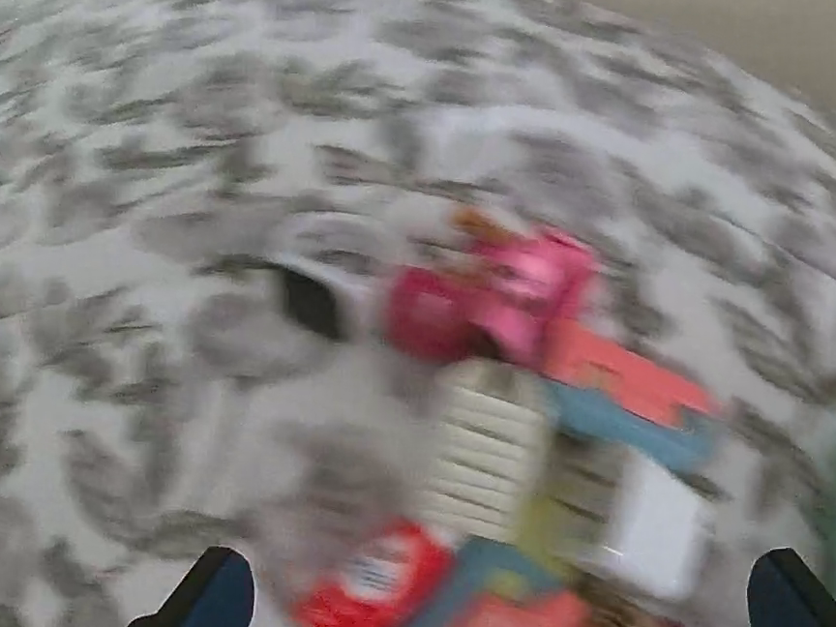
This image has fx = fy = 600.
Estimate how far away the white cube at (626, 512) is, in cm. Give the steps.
Actual size ≈ 4.1 cm
Opposite edges: (601, 574), (650, 457)
Size in the image = √((650 − 601)² + (574 − 457)²) = 127 px
Distance from the camera = focal length × actual size ÷ size in the image = 600 × 4.1 ÷ 127 = 19.4 cm
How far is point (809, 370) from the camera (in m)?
0.256
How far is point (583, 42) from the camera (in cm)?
34.1
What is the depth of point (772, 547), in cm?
21.9
